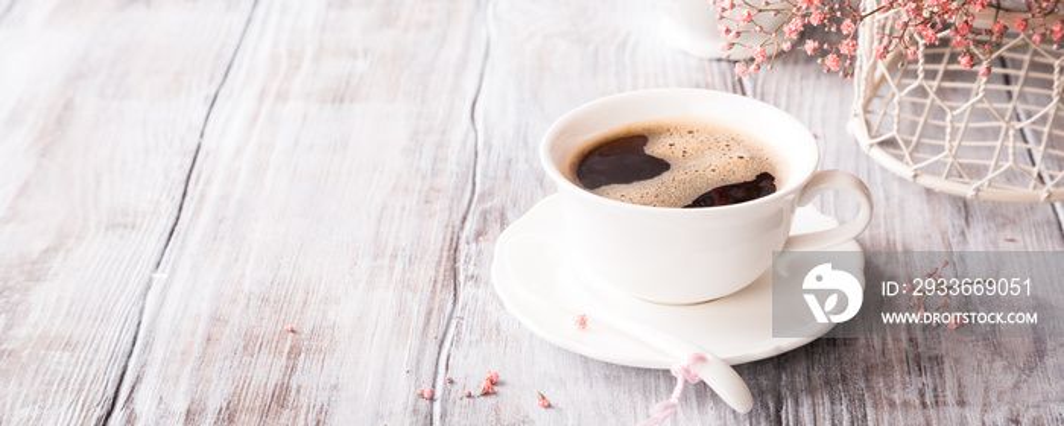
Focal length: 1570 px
Measured across, the white coffee cup at pixel [692, 232] comes to 8.1 cm.
The cup handle at pixel [844, 228] is approximately 2.8 cm in width.
The physical length of the white saucer at pixel [607, 344] comes to roughly 13.3 cm.
